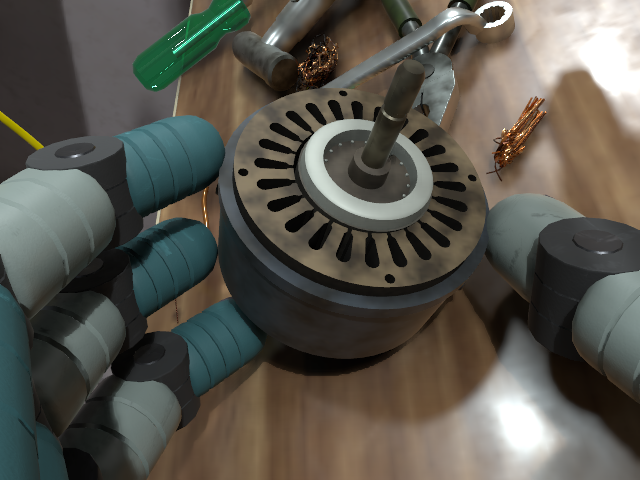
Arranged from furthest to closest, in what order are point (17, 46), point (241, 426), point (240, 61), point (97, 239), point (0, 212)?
1. point (17, 46)
2. point (240, 61)
3. point (241, 426)
4. point (97, 239)
5. point (0, 212)

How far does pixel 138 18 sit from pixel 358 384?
42.7 cm

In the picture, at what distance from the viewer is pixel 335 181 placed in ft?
0.594

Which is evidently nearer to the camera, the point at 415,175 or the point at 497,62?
the point at 415,175

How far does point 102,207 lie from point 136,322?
1.86 inches

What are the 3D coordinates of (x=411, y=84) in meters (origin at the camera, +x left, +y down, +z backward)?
(-0.024, -0.041, -0.151)

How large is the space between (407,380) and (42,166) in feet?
0.464

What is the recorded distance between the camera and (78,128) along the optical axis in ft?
2.012

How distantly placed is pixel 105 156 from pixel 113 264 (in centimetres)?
3.8

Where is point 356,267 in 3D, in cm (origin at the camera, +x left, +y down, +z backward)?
(-1.1, 0.8, -16.5)

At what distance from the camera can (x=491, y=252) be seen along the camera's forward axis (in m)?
0.189

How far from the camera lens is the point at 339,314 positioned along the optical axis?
170 mm

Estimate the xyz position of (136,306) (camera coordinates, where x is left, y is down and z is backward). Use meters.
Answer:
(0.058, 0.021, -0.179)

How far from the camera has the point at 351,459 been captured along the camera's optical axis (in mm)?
203

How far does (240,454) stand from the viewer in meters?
0.221

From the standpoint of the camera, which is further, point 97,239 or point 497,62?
point 497,62

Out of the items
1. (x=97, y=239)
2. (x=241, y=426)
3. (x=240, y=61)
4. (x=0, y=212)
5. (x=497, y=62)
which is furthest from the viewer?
(x=240, y=61)

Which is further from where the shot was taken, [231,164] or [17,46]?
[17,46]

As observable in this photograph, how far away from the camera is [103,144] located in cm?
15.9

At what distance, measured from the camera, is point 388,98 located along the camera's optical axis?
0.158 meters

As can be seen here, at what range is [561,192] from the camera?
22.7cm

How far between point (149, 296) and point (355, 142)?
0.085 metres

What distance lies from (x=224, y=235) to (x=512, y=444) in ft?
0.382
